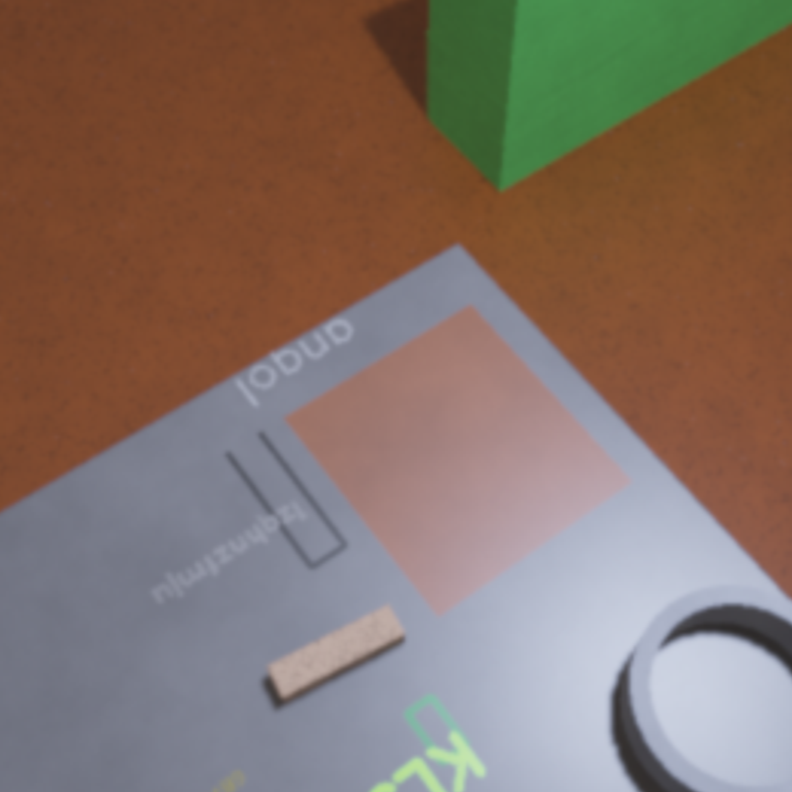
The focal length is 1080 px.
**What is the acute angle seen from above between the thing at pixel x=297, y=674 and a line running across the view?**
Roughly 28 degrees.

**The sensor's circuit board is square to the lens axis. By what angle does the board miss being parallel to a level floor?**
Roughly 31 degrees.

